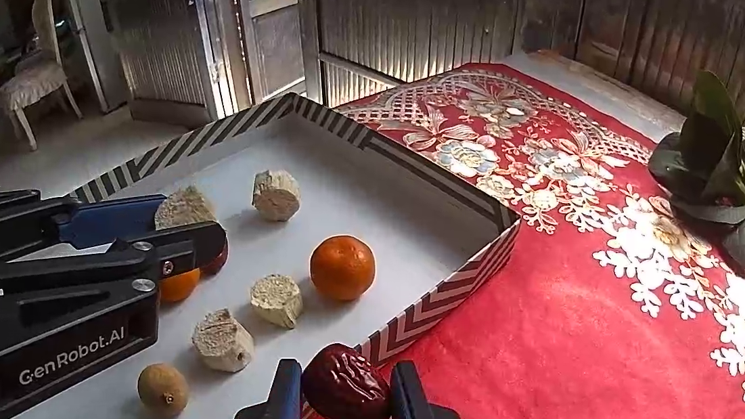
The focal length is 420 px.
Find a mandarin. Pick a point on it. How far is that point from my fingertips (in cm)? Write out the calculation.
Where the fingertips would meet: pixel (342, 383), depth ≈ 12.9 cm
Mandarin: pixel (340, 265), depth ≈ 20.6 cm
Forward = object depth − fingertip depth = 20.6 − 12.9 = 7.7 cm
Right of the fingertips ≈ 0.0 cm
Down from the fingertips ≈ -3.8 cm
Distance = √(forward² + right² + down²) = √(7.7² + 0.0² + (-3.8)²) = 8.6 cm
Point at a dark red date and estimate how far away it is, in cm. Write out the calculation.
Position in the image: (344, 390)
Opposite edges: (323, 416), (372, 366)
Span in the image = √((372 − 323)² + (416 − 366)²) = 70 px
Real span ≈ 2.0 cm
Depth = focal length × real span ÷ span in the image = 420 × 2.0 ÷ 70 = 12.0 cm
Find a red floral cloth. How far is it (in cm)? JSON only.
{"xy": [618, 348], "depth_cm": 19.1}
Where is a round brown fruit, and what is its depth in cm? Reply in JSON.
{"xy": [164, 387], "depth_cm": 16.8}
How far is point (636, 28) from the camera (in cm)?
41.7
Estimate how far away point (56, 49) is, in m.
2.050
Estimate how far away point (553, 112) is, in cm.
37.5
